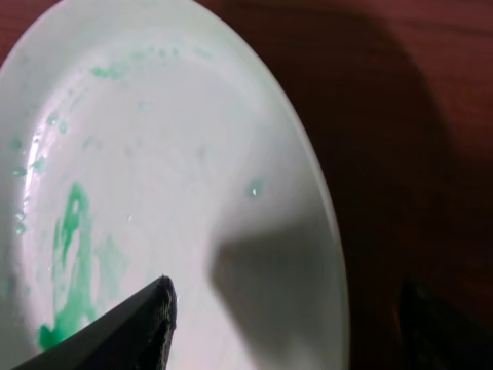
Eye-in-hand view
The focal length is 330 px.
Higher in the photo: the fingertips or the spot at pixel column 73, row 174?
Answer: In the photo, the spot at pixel column 73, row 174 appears higher than the fingertips.
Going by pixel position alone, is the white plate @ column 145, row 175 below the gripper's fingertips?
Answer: No.
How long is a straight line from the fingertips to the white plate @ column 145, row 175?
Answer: 8.9 centimetres in a straight line.
